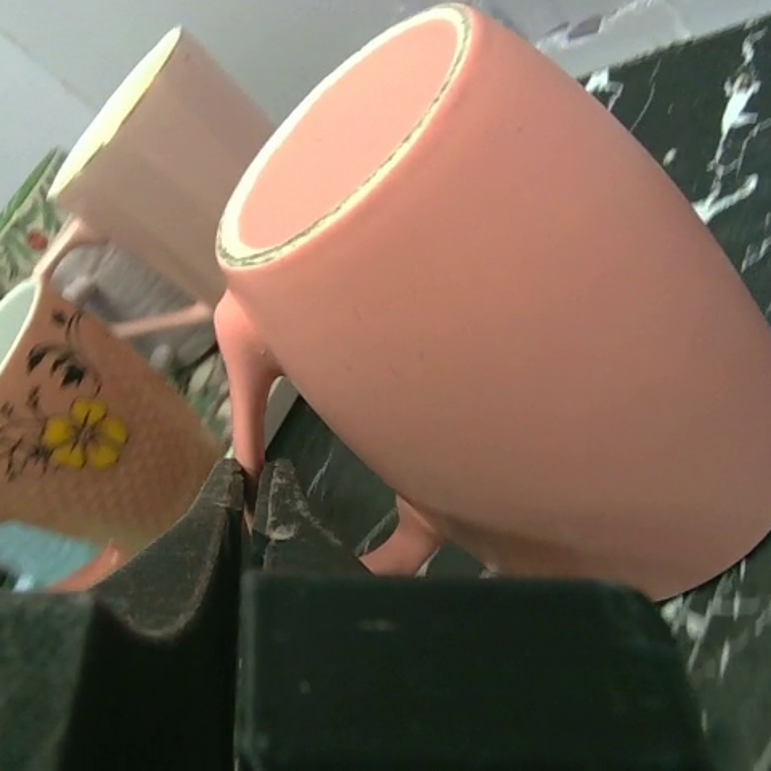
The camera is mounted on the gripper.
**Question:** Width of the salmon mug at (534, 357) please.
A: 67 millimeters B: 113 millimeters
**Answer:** A

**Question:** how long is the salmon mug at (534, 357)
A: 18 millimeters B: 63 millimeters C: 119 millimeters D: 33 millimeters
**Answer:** C

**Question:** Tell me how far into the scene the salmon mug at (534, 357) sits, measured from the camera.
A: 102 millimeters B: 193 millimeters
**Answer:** A

